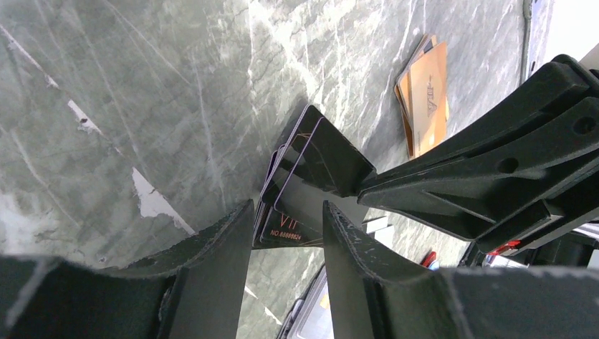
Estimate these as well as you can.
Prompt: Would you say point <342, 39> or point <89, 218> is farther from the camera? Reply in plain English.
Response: Between point <342, 39> and point <89, 218>, the more distant from the lens is point <342, 39>.

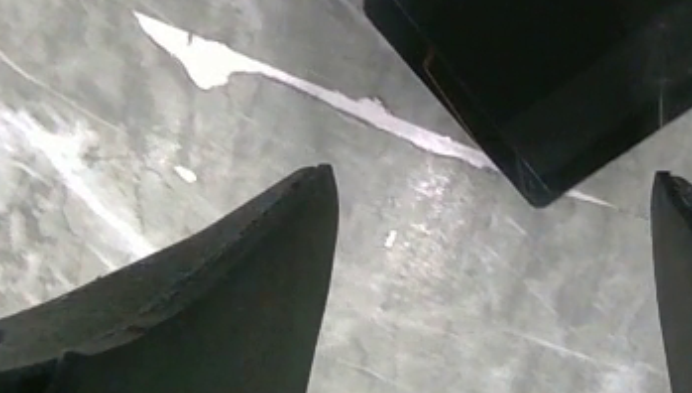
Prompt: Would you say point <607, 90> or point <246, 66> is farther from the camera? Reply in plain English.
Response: Between point <607, 90> and point <246, 66>, the more distant from the lens is point <246, 66>.

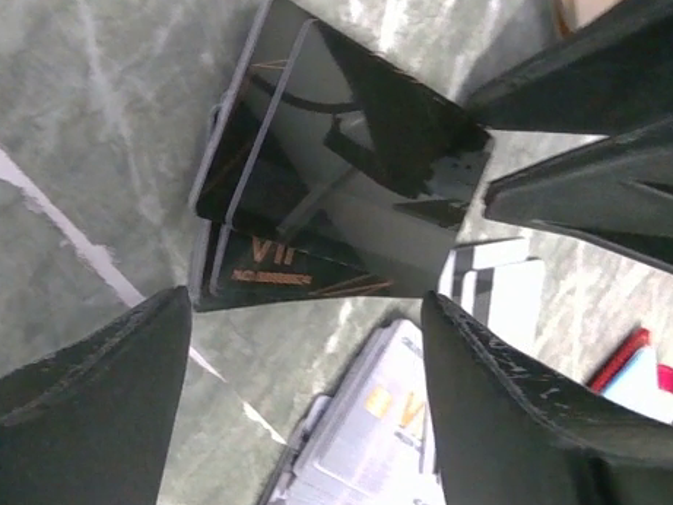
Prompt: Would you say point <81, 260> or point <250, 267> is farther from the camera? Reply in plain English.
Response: Between point <81, 260> and point <250, 267>, the more distant from the lens is point <250, 267>.

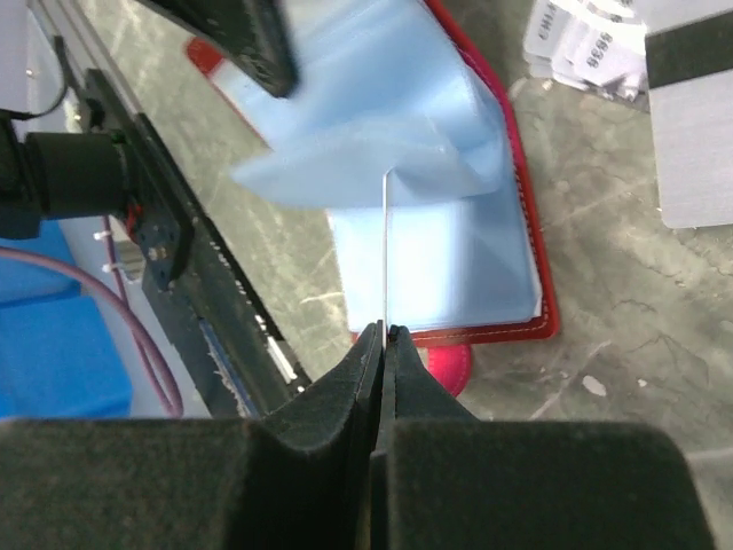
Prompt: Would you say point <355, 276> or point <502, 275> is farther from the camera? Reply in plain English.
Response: Between point <355, 276> and point <502, 275>, the more distant from the lens is point <355, 276>.

